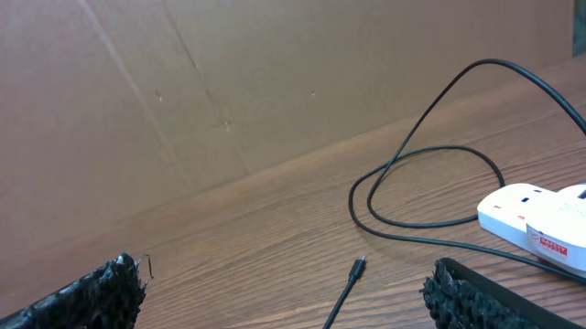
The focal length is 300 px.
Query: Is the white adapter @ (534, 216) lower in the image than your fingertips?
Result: no
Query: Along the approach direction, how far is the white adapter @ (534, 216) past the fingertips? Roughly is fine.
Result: about 5 in
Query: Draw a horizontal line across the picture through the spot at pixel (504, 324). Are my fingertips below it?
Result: no
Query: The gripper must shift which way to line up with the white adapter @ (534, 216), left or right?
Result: right
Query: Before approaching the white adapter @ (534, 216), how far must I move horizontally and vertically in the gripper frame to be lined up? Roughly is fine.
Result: right 8 in, then down 3 in
